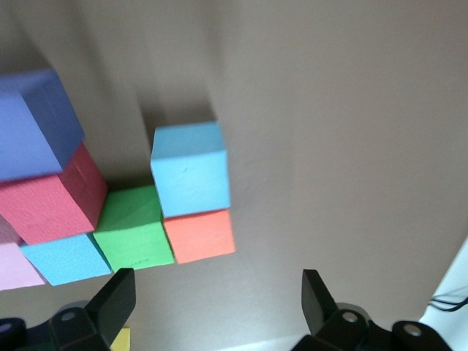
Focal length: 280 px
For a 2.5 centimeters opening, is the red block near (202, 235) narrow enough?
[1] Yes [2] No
2
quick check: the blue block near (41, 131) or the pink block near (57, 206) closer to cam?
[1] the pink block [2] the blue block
2
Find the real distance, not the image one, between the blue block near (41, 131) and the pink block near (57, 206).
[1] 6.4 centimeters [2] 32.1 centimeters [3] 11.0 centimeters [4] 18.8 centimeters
1
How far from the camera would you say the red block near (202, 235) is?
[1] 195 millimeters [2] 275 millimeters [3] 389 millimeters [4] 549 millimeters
2
